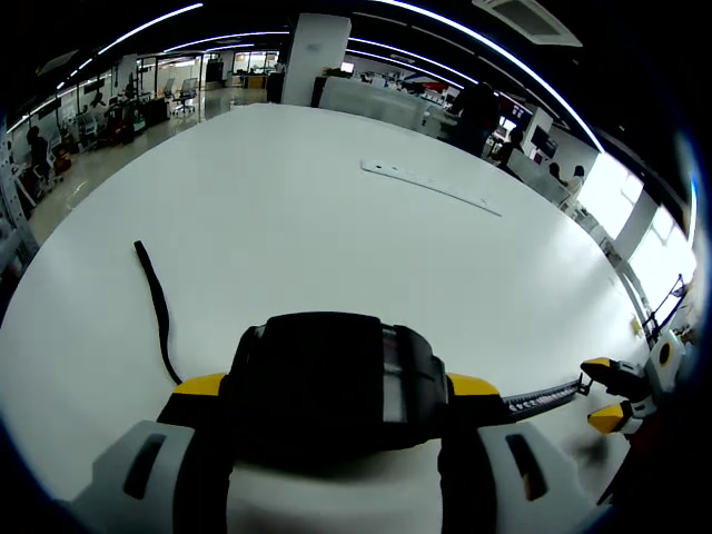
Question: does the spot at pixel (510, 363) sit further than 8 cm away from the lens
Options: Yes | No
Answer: Yes

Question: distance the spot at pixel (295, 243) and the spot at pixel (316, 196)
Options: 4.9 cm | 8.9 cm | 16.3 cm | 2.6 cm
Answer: 8.9 cm

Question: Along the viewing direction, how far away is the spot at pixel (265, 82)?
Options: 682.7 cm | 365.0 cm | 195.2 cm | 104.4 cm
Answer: 365.0 cm

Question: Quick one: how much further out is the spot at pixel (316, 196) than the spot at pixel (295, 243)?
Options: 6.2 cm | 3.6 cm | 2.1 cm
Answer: 6.2 cm

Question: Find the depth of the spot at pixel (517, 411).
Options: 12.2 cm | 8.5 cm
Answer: 12.2 cm

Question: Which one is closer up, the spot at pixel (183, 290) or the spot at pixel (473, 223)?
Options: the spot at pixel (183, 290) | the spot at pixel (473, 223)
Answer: the spot at pixel (183, 290)

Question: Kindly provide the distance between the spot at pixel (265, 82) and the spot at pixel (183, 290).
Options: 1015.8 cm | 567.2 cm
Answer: 567.2 cm

